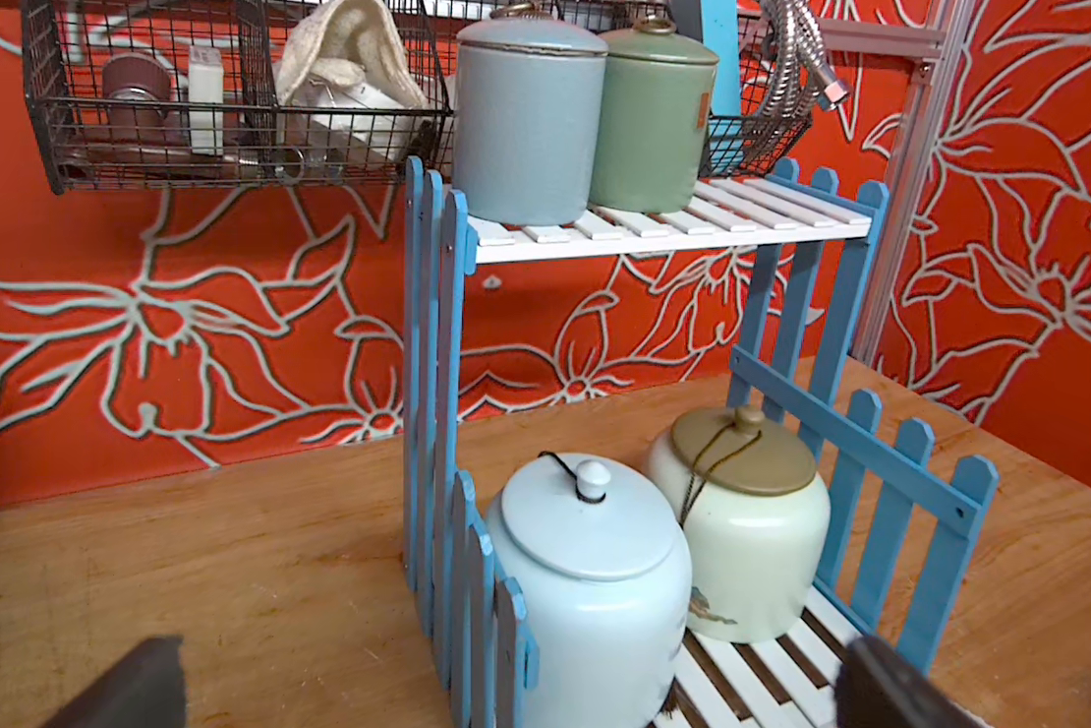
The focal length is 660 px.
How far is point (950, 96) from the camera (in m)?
0.839
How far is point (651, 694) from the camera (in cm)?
35.6
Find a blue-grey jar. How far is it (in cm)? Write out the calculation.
Position in the image: (527, 103)
Edge pixels: (456, 112), (599, 118)
Size in pixels = sqrt((599 - 456)^2 + (118 - 112)^2) = 143 px
True size: about 7.2 cm
Distance from the camera = focal length * true size / size in pixels = 660 * 7.2 / 143 = 33.2 cm
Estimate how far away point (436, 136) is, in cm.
43.5
